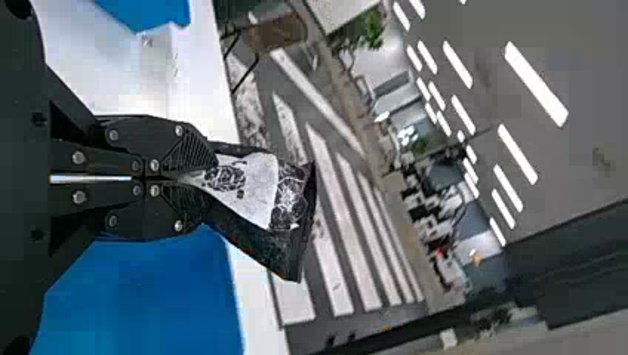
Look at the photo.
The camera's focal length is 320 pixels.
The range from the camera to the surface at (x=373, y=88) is 7.26 meters.
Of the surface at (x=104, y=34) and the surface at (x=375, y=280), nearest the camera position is the surface at (x=104, y=34).
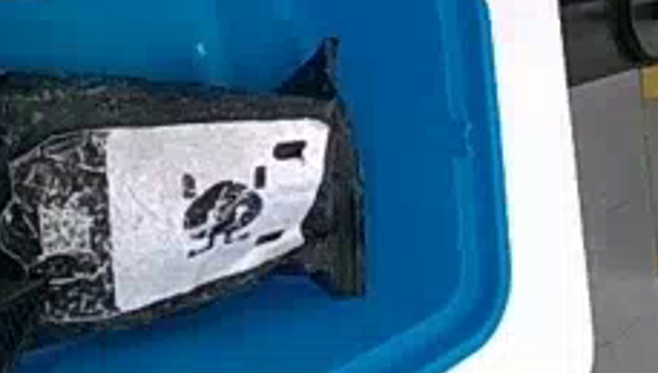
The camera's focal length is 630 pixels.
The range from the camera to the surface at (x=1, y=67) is 0.18 meters.
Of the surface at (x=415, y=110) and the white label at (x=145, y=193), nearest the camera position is the white label at (x=145, y=193).
